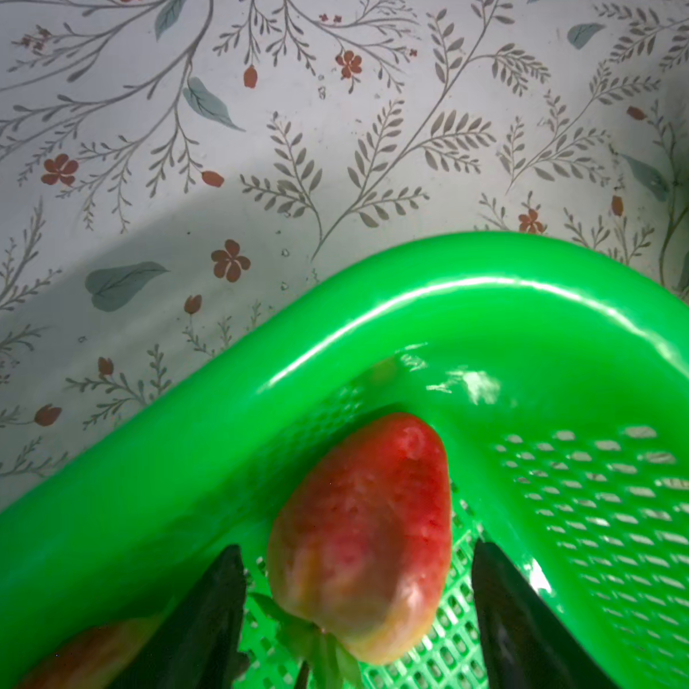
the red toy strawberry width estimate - 6 cm
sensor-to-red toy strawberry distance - 11 cm
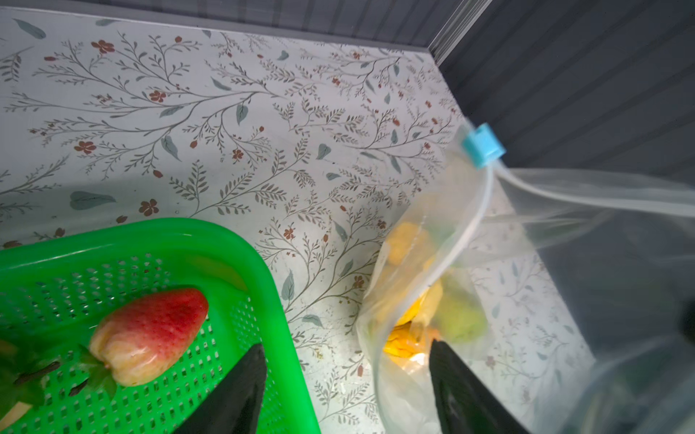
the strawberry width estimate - 5 cm
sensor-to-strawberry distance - 18 cm
